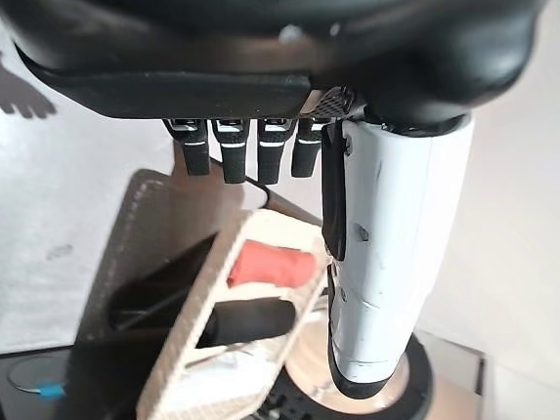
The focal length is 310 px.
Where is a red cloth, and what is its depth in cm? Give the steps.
Location: (284, 267)
Edges: (272, 246), (272, 282)
Size in pixels = 282 - 246 = 36 px
Real size ≈ 5.8 cm
Distance = focal length · real size / size in pixels = 310 · 5.8 / 36 = 49.9 cm
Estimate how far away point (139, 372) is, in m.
0.602
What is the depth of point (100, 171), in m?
0.618
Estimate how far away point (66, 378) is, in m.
0.557
